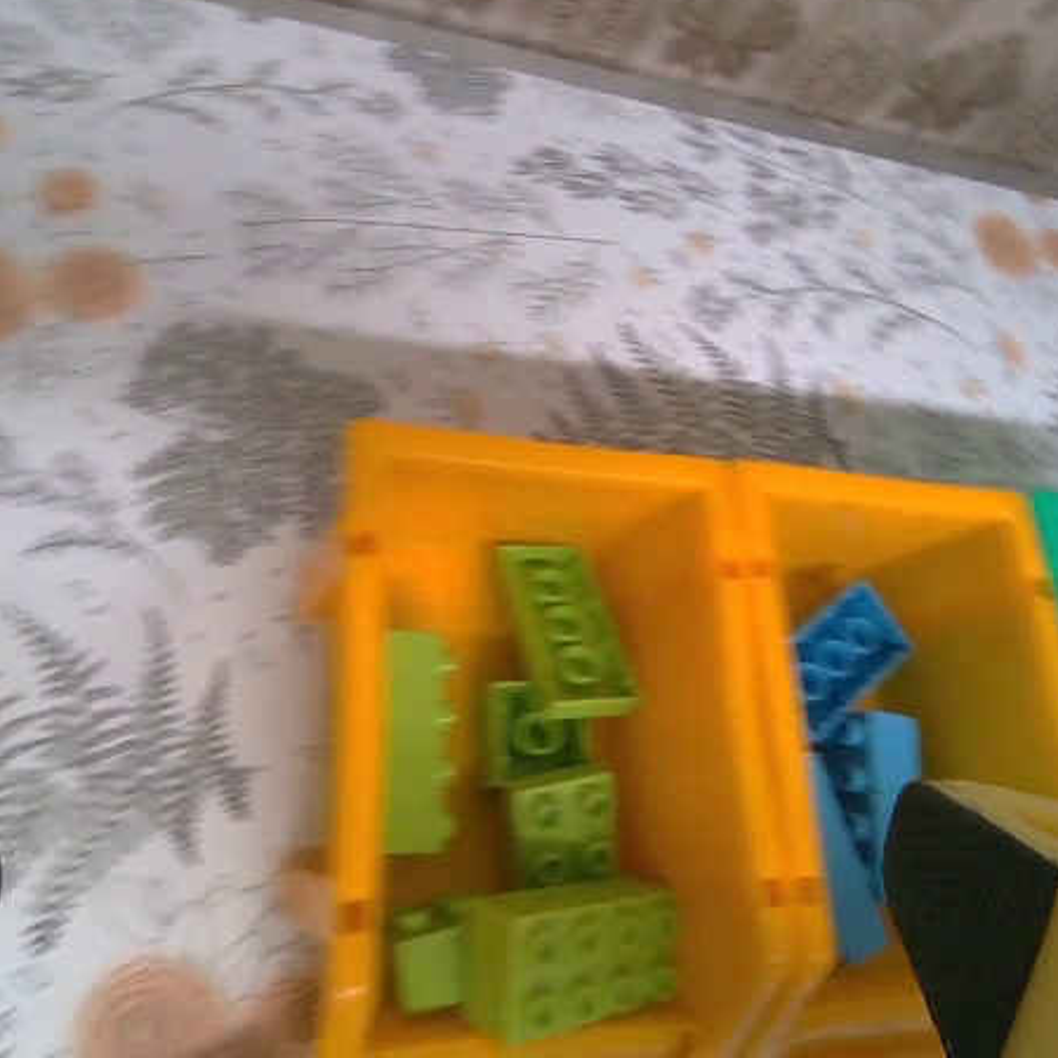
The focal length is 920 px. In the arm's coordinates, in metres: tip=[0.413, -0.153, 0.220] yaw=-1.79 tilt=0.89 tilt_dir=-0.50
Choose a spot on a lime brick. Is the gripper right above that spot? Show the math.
Lime brick: pixel (566, 632)
Going straight down, the gripper lands at: (221, 859)
Gap right in the picture ≈ 0.106 m
Gap up in the picture ≈ 0.069 m
Picture right, in the arm's axes = (cos(yaw), sin(yaw)) = (cos(-1.79), sin(-1.79)) = (-0.217, -0.976)
Picture up, in the arm's axes = (-sin(yaw), cos(yaw)) = (0.976, -0.217)
Move = gap right * picture right + gap up * picture up = 0.106 * (-0.217, -0.976) + 0.069 * (0.976, -0.217) = (0.044, -0.118) m
Target = tip + move = (0.413, -0.153) + (0.044, -0.118) = (0.457, -0.271) m
Distance to move = sqrt(0.044^2 + (-0.118)^2) = 0.126 m
Lined up (within 0.02 m)? 0.126 >= 0.02, so no
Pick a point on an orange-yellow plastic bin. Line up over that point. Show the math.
Orange-yellow plastic bin: pixel (437, 498)
Going straight down, the gripper lands at: (221, 859)
Gap right in the picture ≈ 0.052 m
Gap up in the picture ≈ 0.100 m
Picture right, in the arm's axes = (cos(yaw), sin(yaw)) = (cos(-1.79), sin(-1.79)) = (-0.217, -0.976)
Picture up, in the arm's axes = (-sin(yaw), cos(yaw)) = (0.976, -0.217)
Move = gap right * picture right + gap up * picture up = 0.052 * (-0.217, -0.976) + 0.100 * (0.976, -0.217) = (0.086, -0.072) m
Target = tip + move = (0.413, -0.153) + (0.086, -0.072) = (0.499, -0.225) m
Distance to move = sqrt(0.086^2 + (-0.072)^2) = 0.112 m
Already lined up (within 0.02 m)? 0.112 >= 0.02, so no
